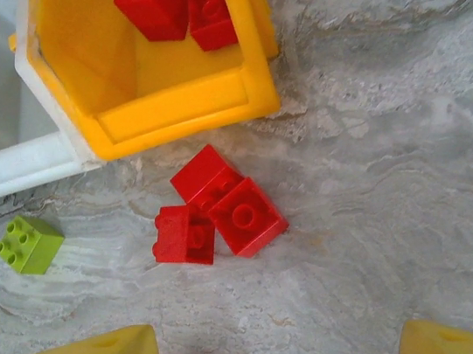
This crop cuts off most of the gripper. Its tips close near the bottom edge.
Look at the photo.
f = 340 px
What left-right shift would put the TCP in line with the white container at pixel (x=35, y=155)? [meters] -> For the fingers to line up with the white container at pixel (x=35, y=155), the hand should shift 0.156 meters left.
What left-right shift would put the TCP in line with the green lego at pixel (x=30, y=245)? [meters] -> For the fingers to line up with the green lego at pixel (x=30, y=245), the hand should shift 0.170 meters left.
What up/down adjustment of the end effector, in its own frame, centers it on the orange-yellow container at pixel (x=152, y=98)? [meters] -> The gripper's vertical error to the orange-yellow container at pixel (x=152, y=98), expressed in its own frame, is 0.047 meters up.
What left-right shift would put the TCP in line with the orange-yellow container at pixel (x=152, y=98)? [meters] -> For the fingers to line up with the orange-yellow container at pixel (x=152, y=98), the hand should shift 0.070 meters left.
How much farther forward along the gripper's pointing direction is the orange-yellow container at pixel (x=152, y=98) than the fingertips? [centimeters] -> Only counting the approach direction, the orange-yellow container at pixel (x=152, y=98) is forward of the fingertip plane by 13.2 centimeters.
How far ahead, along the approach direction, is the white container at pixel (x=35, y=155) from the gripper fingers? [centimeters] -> Along the gripper's pointing direction, the white container at pixel (x=35, y=155) lies ahead of the fingertips by 14.5 centimeters.
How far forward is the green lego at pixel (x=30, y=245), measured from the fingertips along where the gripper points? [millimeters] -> The forward distance from the fingertips along the gripper's pointing direction to the green lego at pixel (x=30, y=245) is 133 millimeters.
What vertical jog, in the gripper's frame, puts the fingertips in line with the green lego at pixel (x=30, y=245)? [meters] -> The up/down move of the end effector in its own frame that lines it up with the green lego at pixel (x=30, y=245) is 0.050 meters down.
